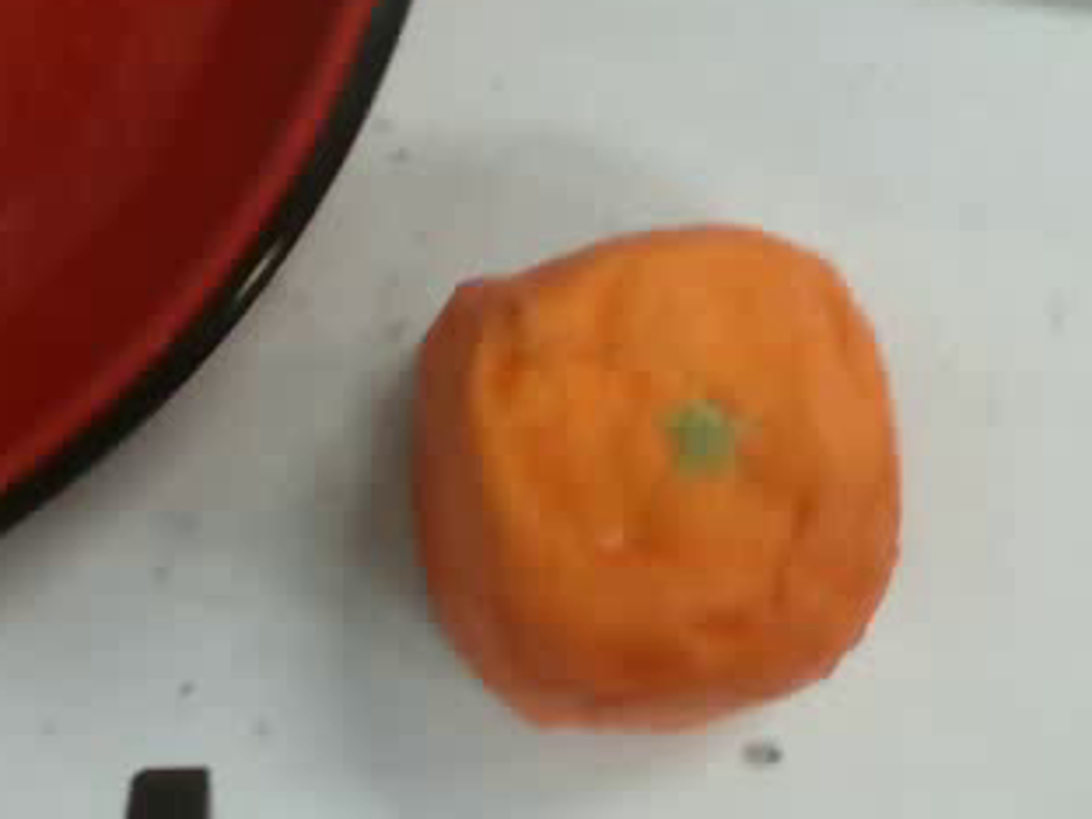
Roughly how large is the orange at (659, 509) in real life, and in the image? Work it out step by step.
Actual size ≈ 5.4 cm
Edge pixels: (621, 241), (690, 722)
Size in the image = √((690 - 621)² + (722 - 241)²) = 486 px
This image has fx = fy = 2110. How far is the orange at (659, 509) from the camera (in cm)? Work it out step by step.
Distance = focal length · actual size / size in the image = 2110 · 5.4 / 486 = 23.4 cm
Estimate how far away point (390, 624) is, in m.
0.277
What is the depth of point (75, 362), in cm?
25.7
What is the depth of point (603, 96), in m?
0.282
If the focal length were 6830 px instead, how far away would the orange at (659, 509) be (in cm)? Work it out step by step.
Distance = focal length · actual size / size in the image = 6830 · 5.4 / 486 = 75.9 cm
